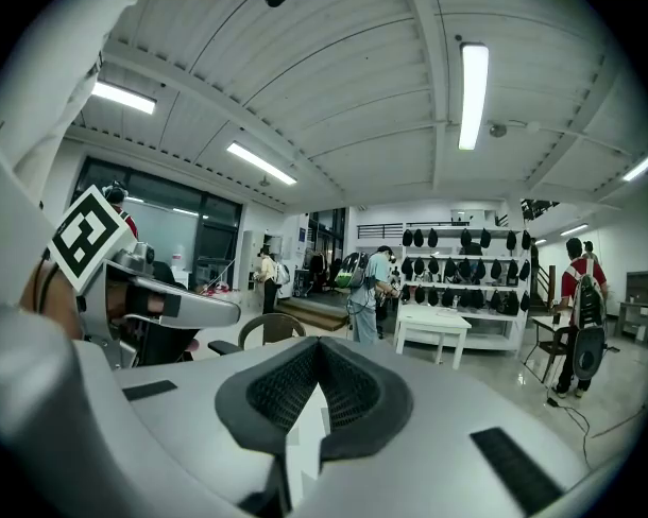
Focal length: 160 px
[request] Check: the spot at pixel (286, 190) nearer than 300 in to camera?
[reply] Yes
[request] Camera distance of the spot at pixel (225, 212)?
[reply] Approx. 343.6 cm
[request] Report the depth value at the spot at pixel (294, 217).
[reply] Approx. 488.9 cm
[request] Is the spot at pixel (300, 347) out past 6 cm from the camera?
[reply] Yes
